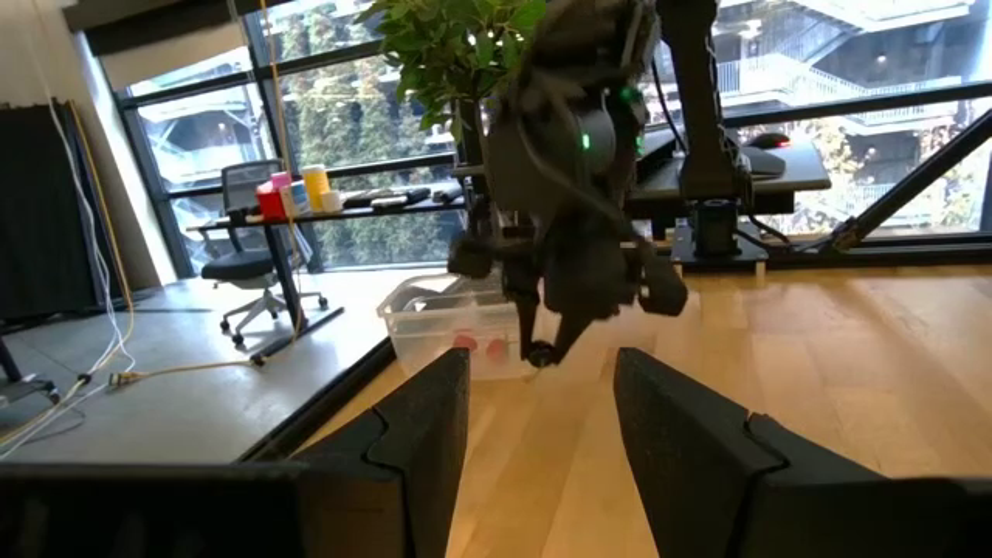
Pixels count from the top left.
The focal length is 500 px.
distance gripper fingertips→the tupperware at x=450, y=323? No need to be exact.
Measured at the fingertips, my distance to the tupperware at x=450, y=323 is 345 mm.

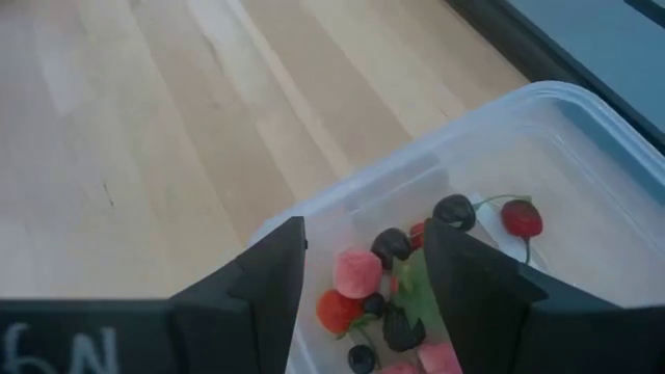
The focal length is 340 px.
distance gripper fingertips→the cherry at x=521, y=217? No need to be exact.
Measured at the fingertips, my distance to the cherry at x=521, y=217 is 132 mm.

